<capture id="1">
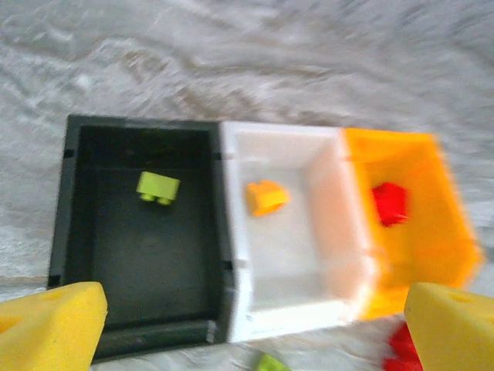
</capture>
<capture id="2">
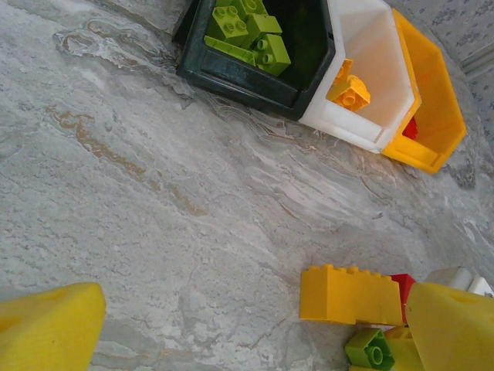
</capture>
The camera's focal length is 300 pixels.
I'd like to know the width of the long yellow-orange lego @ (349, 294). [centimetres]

About 4.6 cm

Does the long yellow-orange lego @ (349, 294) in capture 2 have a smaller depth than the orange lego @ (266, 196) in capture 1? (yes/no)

Yes

